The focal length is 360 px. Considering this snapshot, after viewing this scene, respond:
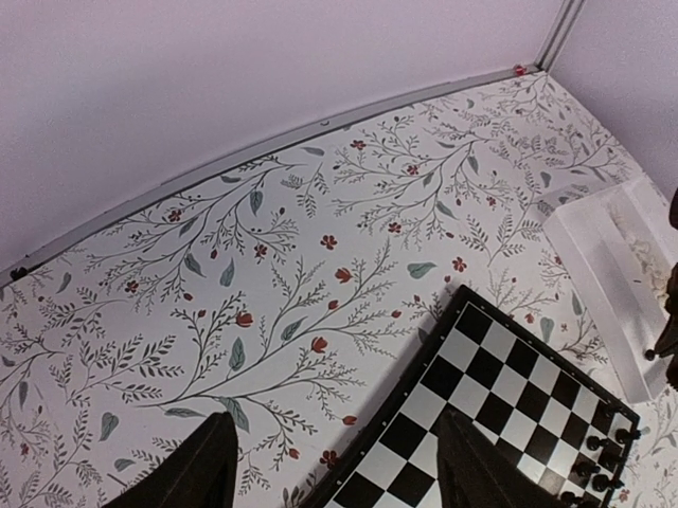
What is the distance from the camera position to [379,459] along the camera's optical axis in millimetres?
264

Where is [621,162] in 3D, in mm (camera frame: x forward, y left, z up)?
(498, -515, 156)

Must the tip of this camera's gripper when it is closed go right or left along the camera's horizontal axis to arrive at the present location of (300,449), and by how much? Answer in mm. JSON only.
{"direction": "left", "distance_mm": 31}

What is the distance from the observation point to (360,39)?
399 millimetres

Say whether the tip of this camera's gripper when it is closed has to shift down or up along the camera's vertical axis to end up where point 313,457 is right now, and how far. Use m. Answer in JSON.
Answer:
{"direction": "down", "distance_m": 0.127}

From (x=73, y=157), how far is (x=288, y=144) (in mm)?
258

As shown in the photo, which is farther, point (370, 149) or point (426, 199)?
point (370, 149)

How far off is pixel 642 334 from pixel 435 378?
31.5 centimetres

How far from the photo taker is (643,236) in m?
0.408

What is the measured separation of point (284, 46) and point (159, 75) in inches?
5.50

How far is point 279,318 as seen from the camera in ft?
1.090

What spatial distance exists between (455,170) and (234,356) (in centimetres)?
33.8

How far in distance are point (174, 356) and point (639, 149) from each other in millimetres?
844

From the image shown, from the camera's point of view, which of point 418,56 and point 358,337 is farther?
point 418,56

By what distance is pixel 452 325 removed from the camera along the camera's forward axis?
32.4 centimetres

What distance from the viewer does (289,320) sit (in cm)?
33.2

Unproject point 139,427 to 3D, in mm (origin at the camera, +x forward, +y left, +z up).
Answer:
(269, 179, -163)

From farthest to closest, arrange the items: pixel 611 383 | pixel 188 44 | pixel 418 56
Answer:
pixel 418 56 → pixel 611 383 → pixel 188 44

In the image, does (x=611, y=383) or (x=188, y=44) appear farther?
(x=611, y=383)

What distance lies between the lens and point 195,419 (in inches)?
11.02

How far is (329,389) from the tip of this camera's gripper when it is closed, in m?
0.223

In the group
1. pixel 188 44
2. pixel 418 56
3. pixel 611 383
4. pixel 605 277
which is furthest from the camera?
pixel 418 56

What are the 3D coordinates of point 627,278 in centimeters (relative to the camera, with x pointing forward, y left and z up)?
(38.0, -39.6, -4.1)

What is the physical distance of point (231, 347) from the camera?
0.315 meters

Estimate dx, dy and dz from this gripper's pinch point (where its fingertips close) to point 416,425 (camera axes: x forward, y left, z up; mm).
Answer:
(185, -69, -100)

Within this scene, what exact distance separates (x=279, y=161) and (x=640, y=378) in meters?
0.497

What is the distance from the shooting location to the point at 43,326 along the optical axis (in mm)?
299
